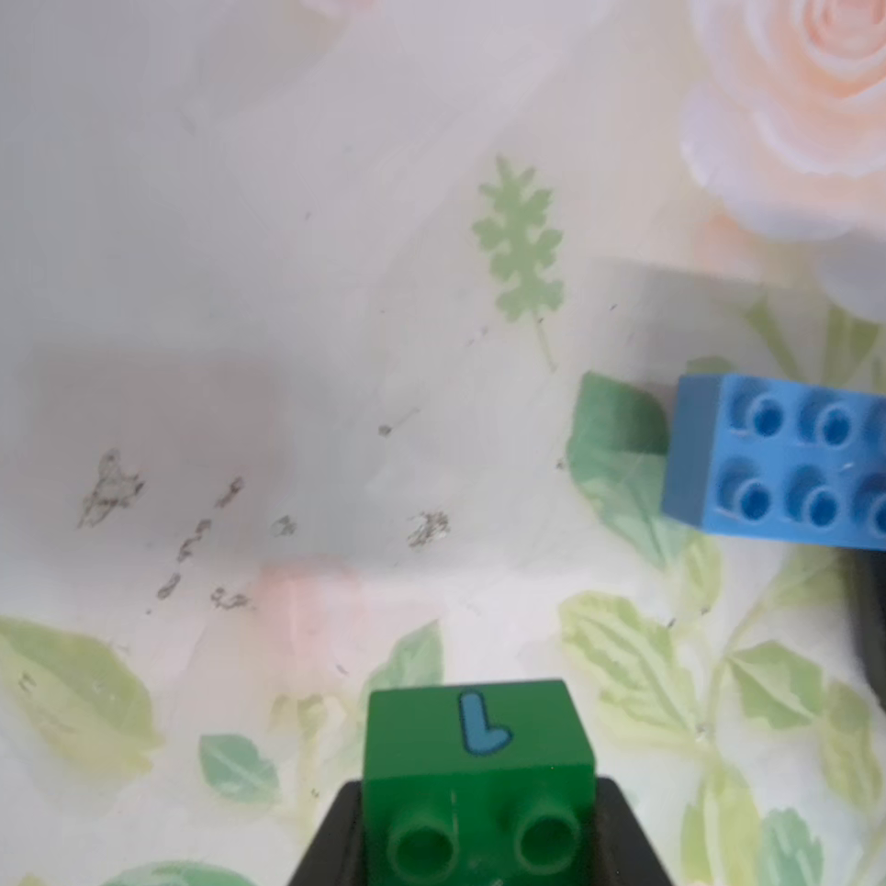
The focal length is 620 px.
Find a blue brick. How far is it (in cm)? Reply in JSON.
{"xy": [788, 457], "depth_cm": 13.3}
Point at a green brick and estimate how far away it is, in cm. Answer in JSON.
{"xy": [476, 821], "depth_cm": 7.8}
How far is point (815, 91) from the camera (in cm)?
17.0
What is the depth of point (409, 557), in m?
0.154
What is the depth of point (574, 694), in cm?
16.9
